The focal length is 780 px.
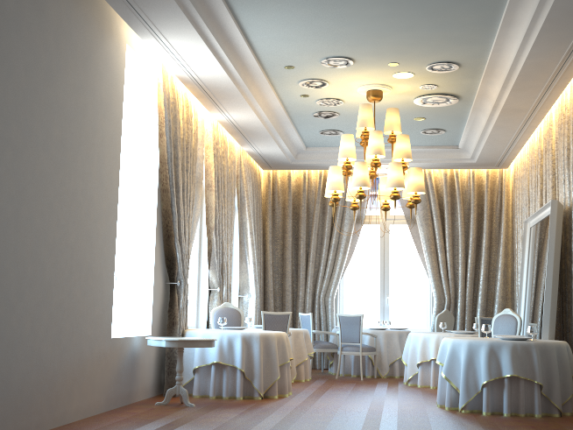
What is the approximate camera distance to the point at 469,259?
1542 cm

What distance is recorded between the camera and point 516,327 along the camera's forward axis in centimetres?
1050

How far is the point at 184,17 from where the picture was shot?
7.92 metres

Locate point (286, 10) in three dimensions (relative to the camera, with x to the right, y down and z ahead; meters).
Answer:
(0.00, -2.21, 8.39)

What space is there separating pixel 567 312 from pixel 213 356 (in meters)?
4.72

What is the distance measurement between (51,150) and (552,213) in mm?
6400

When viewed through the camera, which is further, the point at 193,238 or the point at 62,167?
the point at 193,238

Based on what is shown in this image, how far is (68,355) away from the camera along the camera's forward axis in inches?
285

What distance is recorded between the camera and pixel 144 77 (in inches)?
394

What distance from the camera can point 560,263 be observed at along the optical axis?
10787 millimetres

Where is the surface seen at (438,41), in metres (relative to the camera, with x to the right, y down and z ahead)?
(1.80, -2.06, 9.24)

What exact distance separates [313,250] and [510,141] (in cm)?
463

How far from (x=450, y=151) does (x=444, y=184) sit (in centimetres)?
98

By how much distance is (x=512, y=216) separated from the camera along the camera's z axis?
15.5 metres

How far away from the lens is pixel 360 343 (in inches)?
521

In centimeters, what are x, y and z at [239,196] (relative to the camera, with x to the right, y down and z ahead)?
(-87, -34, 1441)

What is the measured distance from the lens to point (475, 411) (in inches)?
357

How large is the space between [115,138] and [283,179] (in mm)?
8185

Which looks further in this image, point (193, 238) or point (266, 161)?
point (266, 161)

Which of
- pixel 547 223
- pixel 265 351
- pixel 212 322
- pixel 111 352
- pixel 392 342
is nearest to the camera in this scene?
pixel 111 352

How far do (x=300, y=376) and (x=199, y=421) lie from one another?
16.7ft

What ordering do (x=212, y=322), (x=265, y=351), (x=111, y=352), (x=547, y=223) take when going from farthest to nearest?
(x=212, y=322) → (x=547, y=223) → (x=265, y=351) → (x=111, y=352)

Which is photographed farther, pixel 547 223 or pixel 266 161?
pixel 266 161
